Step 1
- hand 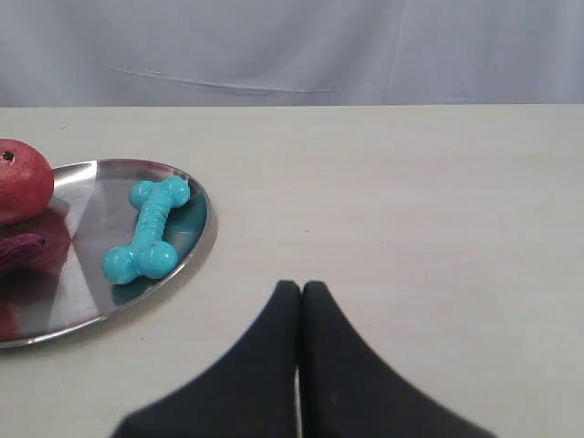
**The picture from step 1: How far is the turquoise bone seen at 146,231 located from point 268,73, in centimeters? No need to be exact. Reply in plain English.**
Straight-line distance, the turquoise bone seen at 146,231 to point 268,73: 58 centimetres.

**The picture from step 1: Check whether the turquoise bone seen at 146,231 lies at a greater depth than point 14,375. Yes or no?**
Yes

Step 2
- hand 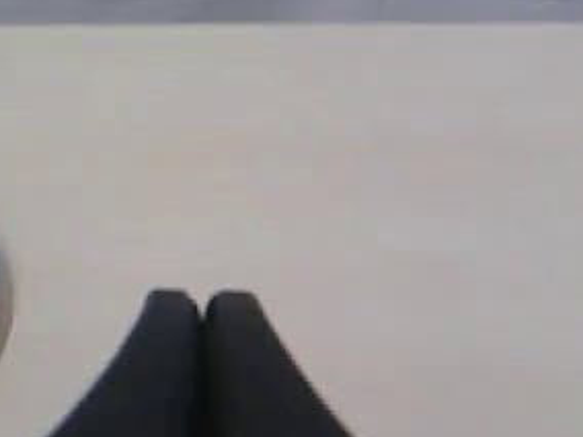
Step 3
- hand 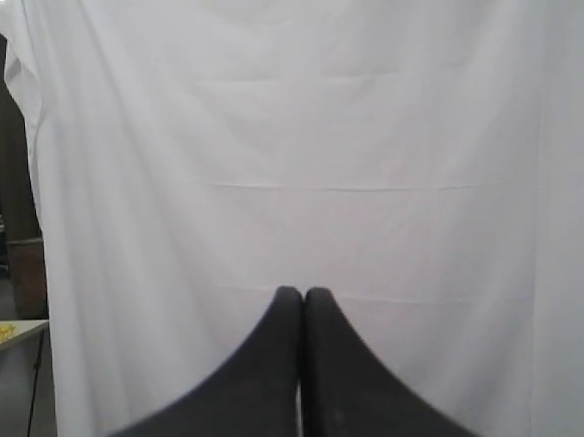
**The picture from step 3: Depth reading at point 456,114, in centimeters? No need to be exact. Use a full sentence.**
The depth of point 456,114 is 79 centimetres.

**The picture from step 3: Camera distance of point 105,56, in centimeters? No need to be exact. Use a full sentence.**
Point 105,56 lies at roughly 85 centimetres from the camera.

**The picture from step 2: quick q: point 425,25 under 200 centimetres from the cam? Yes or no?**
Yes

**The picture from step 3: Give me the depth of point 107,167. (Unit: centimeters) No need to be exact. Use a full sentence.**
From the look of it, point 107,167 is 91 centimetres from the camera.

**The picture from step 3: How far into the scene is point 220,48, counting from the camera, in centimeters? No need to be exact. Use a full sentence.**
From where the picture was taken, point 220,48 is about 83 centimetres away.

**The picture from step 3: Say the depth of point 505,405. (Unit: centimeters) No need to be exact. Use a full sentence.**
In camera coordinates, point 505,405 has a depth of 88 centimetres.

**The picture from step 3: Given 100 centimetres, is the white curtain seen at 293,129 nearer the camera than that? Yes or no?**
Yes

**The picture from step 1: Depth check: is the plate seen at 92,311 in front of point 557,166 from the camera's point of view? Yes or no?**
Yes

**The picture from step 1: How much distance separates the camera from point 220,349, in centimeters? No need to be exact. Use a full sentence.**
Measured from the camera, point 220,349 is 32 centimetres away.

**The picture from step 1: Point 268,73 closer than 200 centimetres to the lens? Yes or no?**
Yes

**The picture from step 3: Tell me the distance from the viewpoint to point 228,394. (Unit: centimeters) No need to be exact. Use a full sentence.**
The image puts point 228,394 at a depth of 7 centimetres.

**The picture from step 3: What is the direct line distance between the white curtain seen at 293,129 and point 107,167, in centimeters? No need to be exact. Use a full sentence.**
Going straight from the white curtain seen at 293,129 to point 107,167 covers 35 centimetres.

